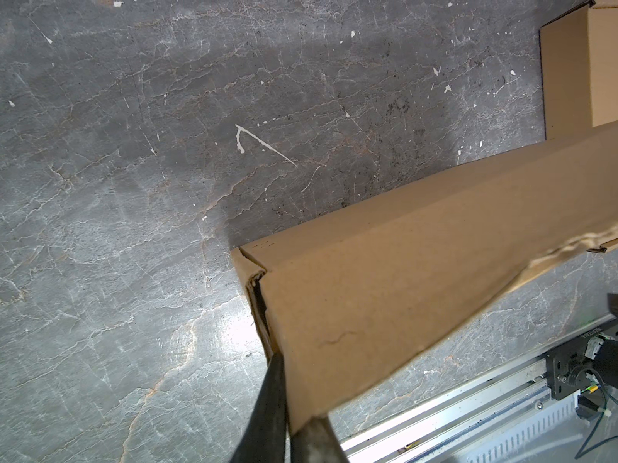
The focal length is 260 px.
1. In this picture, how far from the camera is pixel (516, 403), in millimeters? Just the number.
413
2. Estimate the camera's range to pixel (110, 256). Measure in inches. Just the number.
8.2
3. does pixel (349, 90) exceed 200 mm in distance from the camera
yes
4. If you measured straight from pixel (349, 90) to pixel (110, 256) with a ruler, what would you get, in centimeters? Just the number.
27.2
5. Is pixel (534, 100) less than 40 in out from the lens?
yes
